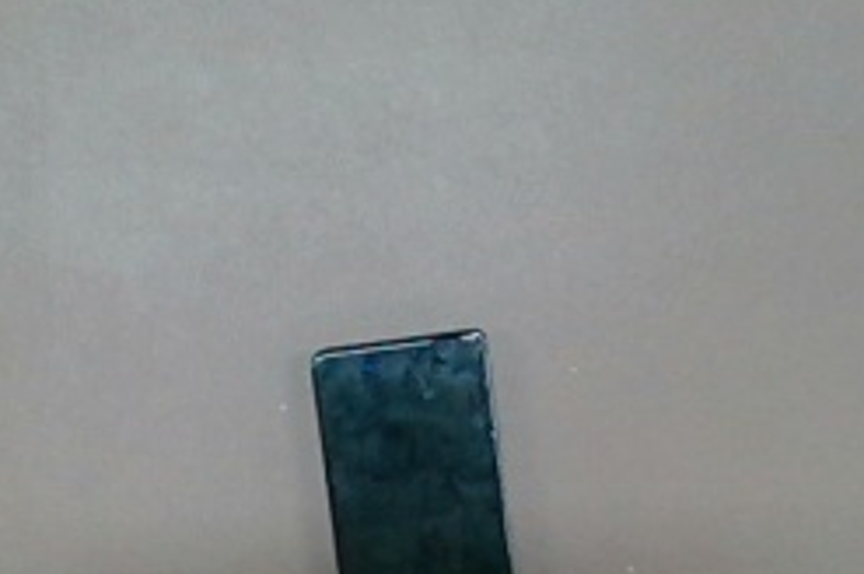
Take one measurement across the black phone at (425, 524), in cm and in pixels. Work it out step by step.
Physical size ≈ 7.2 cm
Edges: (332, 537), (506, 514)
Size in the image = √((506 - 332)² + (537 - 514)²) = 176 px
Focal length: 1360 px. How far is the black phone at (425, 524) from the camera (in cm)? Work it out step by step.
Depth = focal length × physical size / size in the image = 1360 × 7.2 / 176 = 55.6 cm
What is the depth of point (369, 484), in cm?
55.7
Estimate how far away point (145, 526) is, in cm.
56.7
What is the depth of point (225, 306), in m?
0.554
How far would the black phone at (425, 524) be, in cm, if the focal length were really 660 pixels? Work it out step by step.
Depth = focal length × physical size / size in the image = 660 × 7.2 / 176 = 27.0 cm
